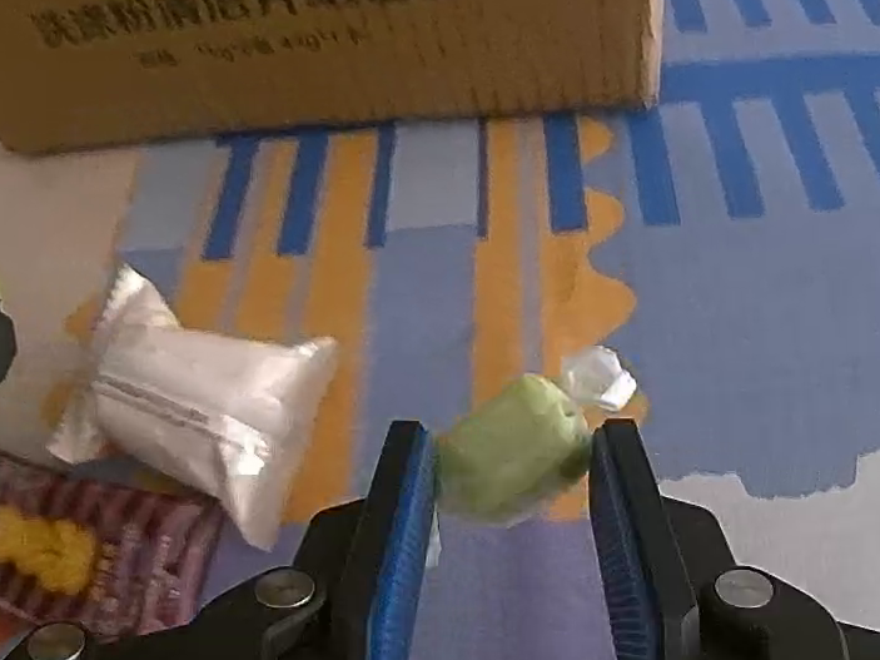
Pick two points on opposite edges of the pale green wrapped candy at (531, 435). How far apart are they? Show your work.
Physical size ≈ 1.9 cm
Opposite edges: (501, 391), (569, 490)
Size in the image = sqrt((569 - 501)^2 + (490 - 391)^2) = 120 px
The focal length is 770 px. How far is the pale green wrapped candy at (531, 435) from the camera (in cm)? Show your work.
Depth = focal length * physical size / size in the image = 770 * 1.9 / 120 = 12.2 cm
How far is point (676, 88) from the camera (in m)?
0.231
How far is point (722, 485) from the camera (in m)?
0.156
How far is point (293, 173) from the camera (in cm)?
22.8
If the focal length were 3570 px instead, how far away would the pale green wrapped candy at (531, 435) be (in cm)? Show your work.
Depth = focal length * physical size / size in the image = 3570 * 1.9 / 120 = 56.5 cm
